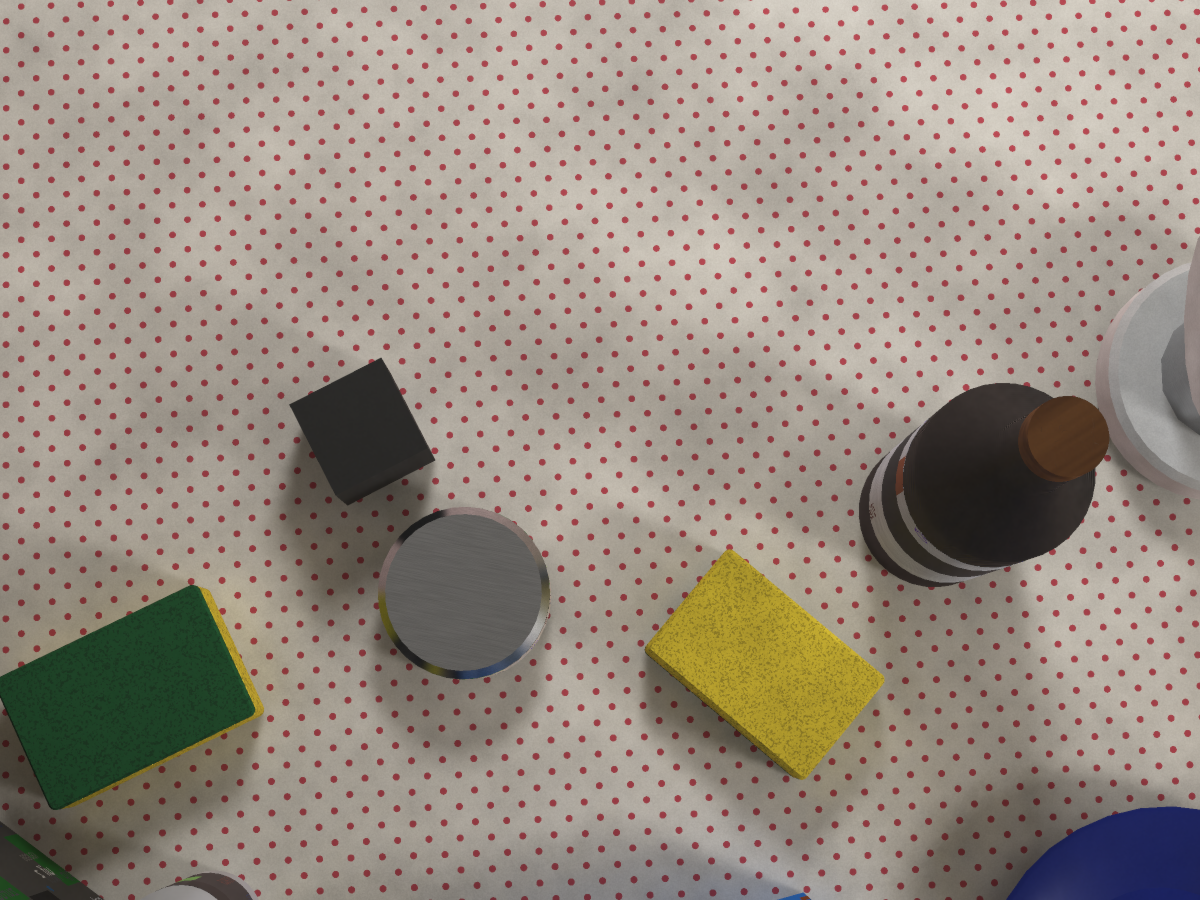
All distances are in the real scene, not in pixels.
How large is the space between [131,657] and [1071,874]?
0.474m

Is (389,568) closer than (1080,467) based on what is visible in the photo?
No

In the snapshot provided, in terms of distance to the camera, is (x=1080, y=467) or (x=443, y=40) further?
(x=443, y=40)

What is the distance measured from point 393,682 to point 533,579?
3.70 inches

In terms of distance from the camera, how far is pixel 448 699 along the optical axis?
40.99 inches

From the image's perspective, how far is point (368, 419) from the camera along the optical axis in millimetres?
1007

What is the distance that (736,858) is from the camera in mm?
1032

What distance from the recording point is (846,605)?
104.8cm

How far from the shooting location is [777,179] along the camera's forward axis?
107.5cm

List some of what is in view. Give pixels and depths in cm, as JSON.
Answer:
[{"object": "can", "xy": [464, 593], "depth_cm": 101.3}, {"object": "block", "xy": [362, 432], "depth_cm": 100.7}]

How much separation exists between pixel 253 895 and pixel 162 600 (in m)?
0.153

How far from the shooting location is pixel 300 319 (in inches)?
41.92

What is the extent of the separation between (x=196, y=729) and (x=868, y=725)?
1.096 ft

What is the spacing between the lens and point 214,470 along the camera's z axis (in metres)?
1.055

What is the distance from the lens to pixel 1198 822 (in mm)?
1015

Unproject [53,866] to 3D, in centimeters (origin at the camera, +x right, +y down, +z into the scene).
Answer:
(-27.0, 20.6, 102.0)

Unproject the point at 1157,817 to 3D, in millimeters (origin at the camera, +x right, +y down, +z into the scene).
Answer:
(274, 181, 1015)

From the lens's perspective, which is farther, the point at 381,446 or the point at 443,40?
the point at 443,40
